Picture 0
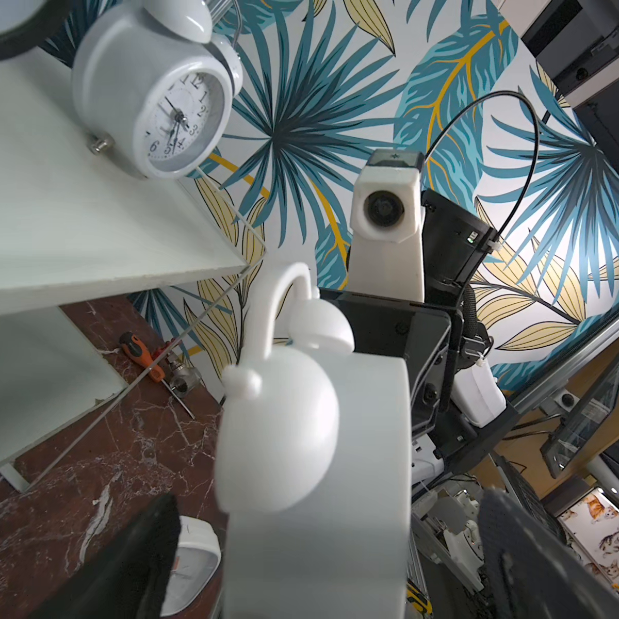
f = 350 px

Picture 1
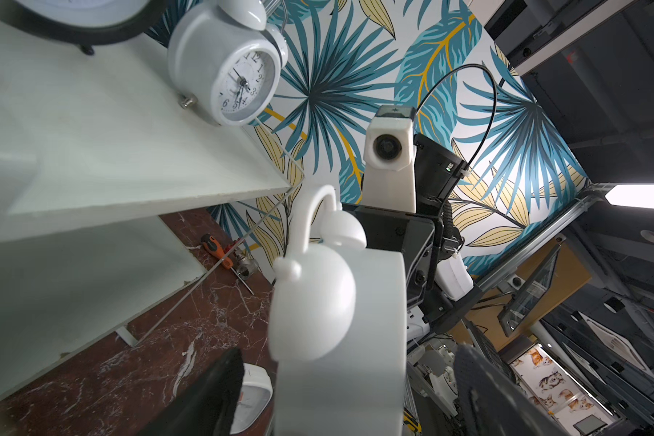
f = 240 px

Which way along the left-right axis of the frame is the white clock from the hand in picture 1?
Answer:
left
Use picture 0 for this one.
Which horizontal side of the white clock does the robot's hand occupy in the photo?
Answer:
right
